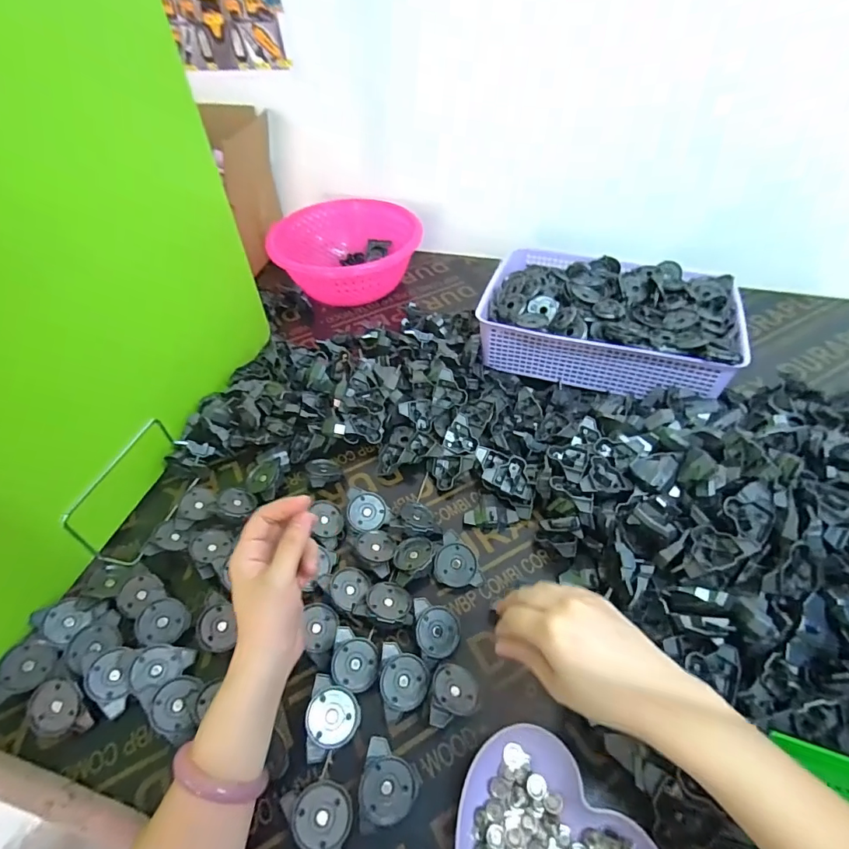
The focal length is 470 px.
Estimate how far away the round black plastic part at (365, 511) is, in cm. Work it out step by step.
Opposite edges: (345, 510), (390, 510)
Actual size ≈ 5.1 cm
Apparent size = 390 − 345 = 45 px
Distance = focal length × actual size / apparent size = 470 × 5.1 / 45 = 53.3 cm
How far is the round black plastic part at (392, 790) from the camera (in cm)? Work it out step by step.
Opposite edges: (385, 739), (363, 832)
Actual size ≈ 7.5 cm
Apparent size = √((385 − 363)² + (832 − 739)²) = 96 px
Distance = focal length × actual size / apparent size = 470 × 7.5 / 96 = 36.7 cm
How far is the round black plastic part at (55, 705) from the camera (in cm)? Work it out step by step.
Opposite edges: (25, 717), (92, 717)
Actual size ≈ 5.8 cm
Apparent size = 92 − 25 = 67 px
Distance = focal length × actual size / apparent size = 470 × 5.8 / 67 = 40.7 cm
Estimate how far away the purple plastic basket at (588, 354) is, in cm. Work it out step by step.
Opposite edges: (478, 302), (751, 356)
Actual size ≈ 41.1 cm
Apparent size = √((751 − 478)² + (356 − 302)²) = 278 px
Distance = focal length × actual size / apparent size = 470 × 41.1 / 278 = 69.5 cm
